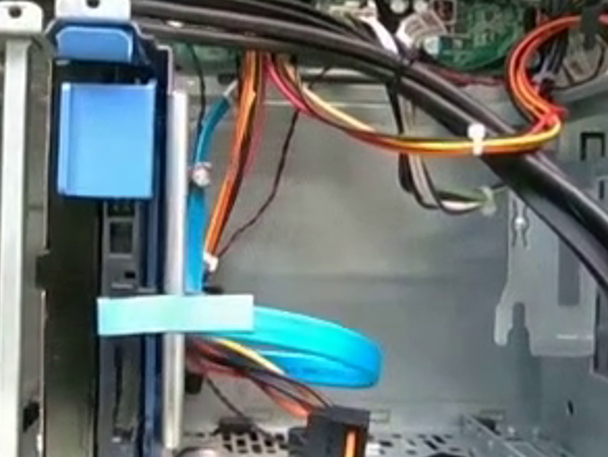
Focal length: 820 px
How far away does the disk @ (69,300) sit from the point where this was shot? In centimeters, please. 19.1 cm
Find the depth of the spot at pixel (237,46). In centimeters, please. 26.4 cm
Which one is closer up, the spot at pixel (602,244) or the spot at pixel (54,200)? The spot at pixel (54,200)
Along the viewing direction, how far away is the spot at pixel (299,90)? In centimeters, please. 27.1 cm
